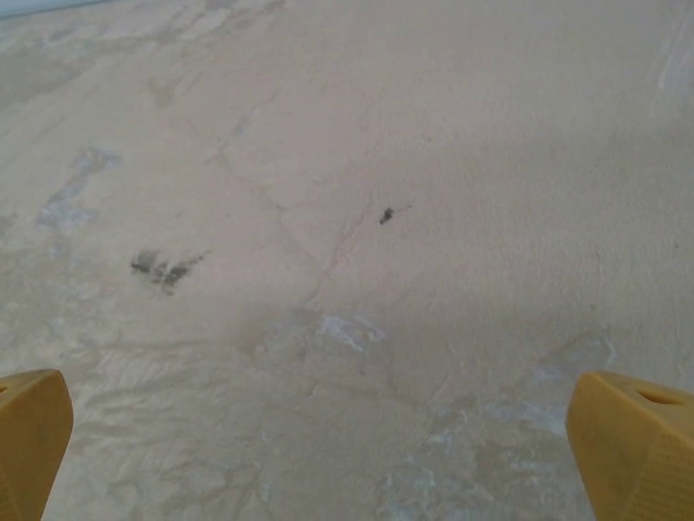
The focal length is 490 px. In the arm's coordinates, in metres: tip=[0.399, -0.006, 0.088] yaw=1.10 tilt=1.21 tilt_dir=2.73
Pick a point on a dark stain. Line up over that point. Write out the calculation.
Dark stain: at (164, 268)
Going straight down, the gripper lands at: (363, 495)
Offset right in the image ~ -0.079 m
Offset up in the image ~ 0.089 m
Image right, in the arm's axes = (cos(yaw), sin(yaw)) = (cos(1.10), sin(1.10)) = (0.454, 0.891)
Image up, in the arm's axes = (-sin(yaw), cos(yaw)) = (-0.891, 0.454)
Move = offset right * image right + offset up * image up = -0.079 * (0.454, 0.891) + 0.089 * (-0.891, 0.454) = (-0.115, -0.030) m
Goal = tip + move = (0.399, -0.006) + (-0.115, -0.030) = (0.284, -0.036) m
Length of the move = sqrt((-0.115)**2 + (-0.030)**2) = 0.119 m
Lined up to begin with (within 0.02 m)? 0.119 >= 0.02, so no
